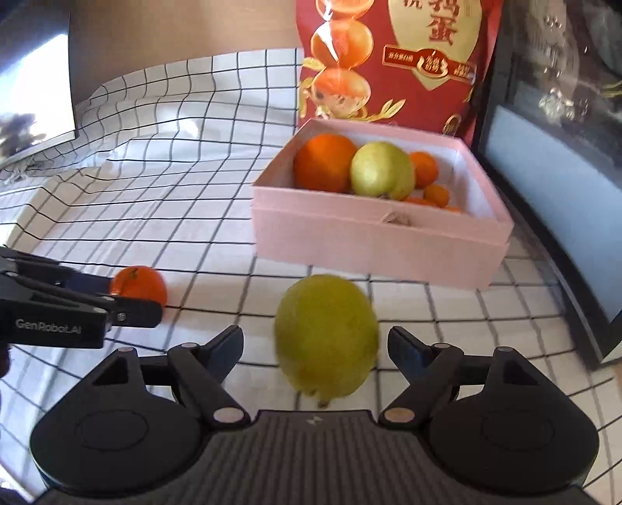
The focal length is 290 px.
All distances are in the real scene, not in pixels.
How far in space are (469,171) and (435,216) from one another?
0.146 meters

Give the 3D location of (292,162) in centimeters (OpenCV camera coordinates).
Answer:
(-2.2, -10.2, 29.0)

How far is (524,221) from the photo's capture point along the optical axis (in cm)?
26.2

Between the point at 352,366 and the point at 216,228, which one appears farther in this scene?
the point at 216,228

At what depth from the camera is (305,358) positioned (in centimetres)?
10.7

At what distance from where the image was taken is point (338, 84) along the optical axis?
32.5cm

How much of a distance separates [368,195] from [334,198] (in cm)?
6.6

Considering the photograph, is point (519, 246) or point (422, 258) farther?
point (519, 246)

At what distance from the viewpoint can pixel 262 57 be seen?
0.380m

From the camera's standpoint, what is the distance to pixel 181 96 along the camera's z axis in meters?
0.403

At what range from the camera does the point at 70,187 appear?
339mm

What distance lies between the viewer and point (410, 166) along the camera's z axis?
243 mm

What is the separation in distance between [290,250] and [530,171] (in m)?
0.283

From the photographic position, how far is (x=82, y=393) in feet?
0.164

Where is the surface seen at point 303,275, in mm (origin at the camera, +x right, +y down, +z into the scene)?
(-8, 12, 233)

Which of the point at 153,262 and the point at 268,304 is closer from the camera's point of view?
the point at 268,304

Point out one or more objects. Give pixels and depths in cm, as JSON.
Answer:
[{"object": "yellow-green lemon", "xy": [327, 334], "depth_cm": 10.7}, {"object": "pink box", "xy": [373, 249], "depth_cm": 21.5}]

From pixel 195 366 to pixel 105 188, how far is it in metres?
0.444
